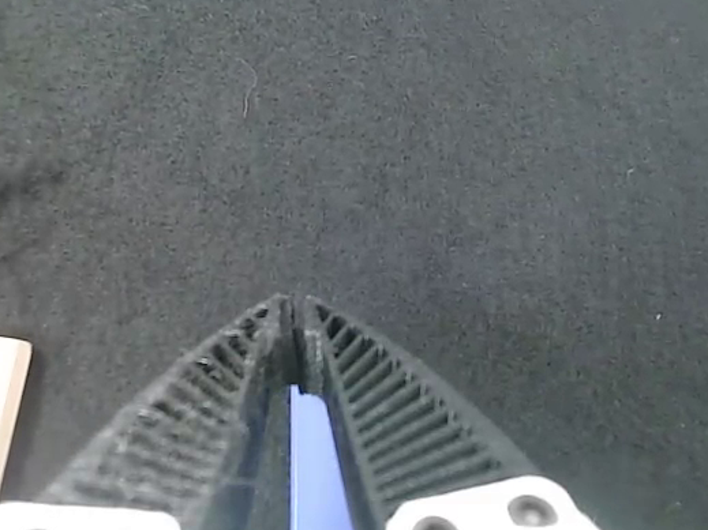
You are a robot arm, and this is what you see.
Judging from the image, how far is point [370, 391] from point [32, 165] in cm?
13.3 cm.

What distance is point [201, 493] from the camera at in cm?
8.5 cm.

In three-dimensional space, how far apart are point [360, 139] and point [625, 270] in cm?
9.1 cm.

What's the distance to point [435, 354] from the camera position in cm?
17.9 cm.

